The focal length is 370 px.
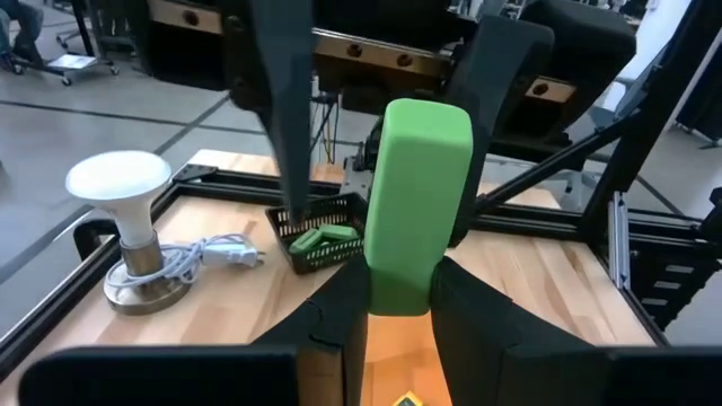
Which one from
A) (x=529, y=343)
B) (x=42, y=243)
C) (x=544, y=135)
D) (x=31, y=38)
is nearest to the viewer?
(x=529, y=343)

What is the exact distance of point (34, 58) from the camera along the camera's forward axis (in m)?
3.41

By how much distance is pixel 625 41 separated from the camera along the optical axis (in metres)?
0.13

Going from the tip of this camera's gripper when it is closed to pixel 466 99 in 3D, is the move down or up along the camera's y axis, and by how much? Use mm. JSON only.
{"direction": "up", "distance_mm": 54}

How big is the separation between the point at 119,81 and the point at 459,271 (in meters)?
4.49

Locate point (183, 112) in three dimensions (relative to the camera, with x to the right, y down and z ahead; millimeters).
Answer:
(-1571, -820, 3155)

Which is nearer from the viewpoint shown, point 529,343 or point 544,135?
point 529,343

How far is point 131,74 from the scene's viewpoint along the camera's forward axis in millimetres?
3837

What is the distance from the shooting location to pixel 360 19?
135 mm

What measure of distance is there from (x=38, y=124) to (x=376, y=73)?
356.4cm

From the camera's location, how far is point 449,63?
14.2 centimetres

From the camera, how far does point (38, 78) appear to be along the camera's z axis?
3445 mm

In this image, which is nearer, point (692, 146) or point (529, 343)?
point (529, 343)

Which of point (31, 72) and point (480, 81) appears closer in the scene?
point (480, 81)

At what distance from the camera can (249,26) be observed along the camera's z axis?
0.12 meters

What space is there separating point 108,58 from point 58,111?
4.139ft

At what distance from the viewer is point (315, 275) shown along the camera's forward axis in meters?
0.51

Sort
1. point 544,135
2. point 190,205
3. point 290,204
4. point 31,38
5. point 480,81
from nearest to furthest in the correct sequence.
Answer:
point 290,204
point 480,81
point 544,135
point 190,205
point 31,38

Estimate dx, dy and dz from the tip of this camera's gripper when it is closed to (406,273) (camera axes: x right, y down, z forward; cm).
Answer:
(0.2, -0.1, -0.8)

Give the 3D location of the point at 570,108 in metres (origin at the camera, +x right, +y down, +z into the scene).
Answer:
(0.089, -0.042, 0.157)

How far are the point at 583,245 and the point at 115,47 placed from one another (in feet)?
15.62

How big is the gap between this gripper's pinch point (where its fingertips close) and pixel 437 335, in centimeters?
2.3

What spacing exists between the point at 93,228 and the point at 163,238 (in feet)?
0.29

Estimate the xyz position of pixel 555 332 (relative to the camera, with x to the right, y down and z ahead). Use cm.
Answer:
(3.3, 2.2, 6.3)

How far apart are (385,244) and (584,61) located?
11.4 centimetres

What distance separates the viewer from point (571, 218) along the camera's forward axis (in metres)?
0.66

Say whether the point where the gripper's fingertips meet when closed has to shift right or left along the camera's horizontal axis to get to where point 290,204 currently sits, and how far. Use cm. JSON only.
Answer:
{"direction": "left", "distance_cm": 3.0}
